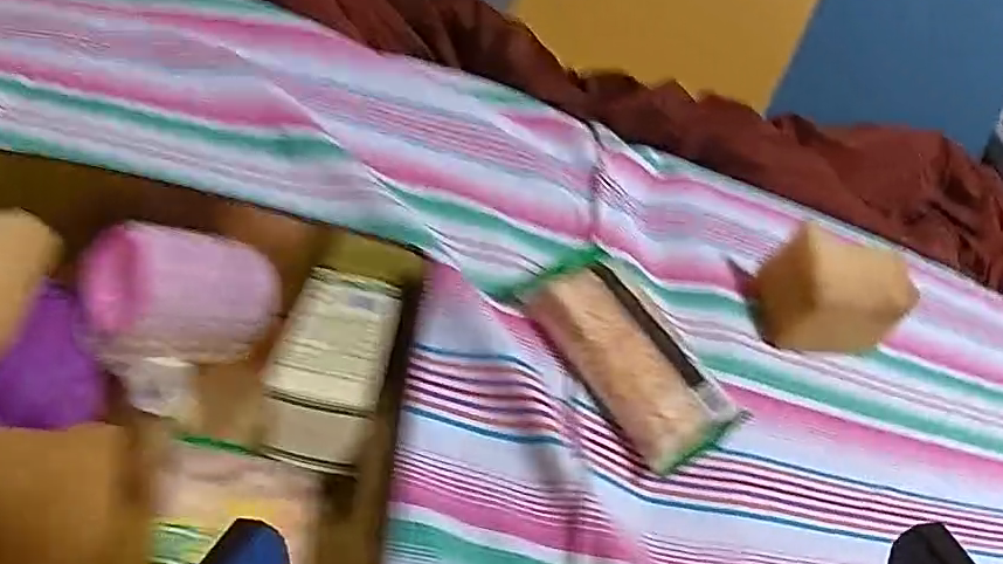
Picture this frame reflected across its horizontal center line. On which side of the pink roller, left or right, does the packet at x=634, y=371 land?
Answer:
right
Suppose the pink roller got nudged directly toward the packet at x=634, y=371. Would it move to the right or left in the image?
Answer:
right
If this image were displayed normally, would the part of the small labelled carton at x=336, y=363 show up on the right or left half?
Answer:
left
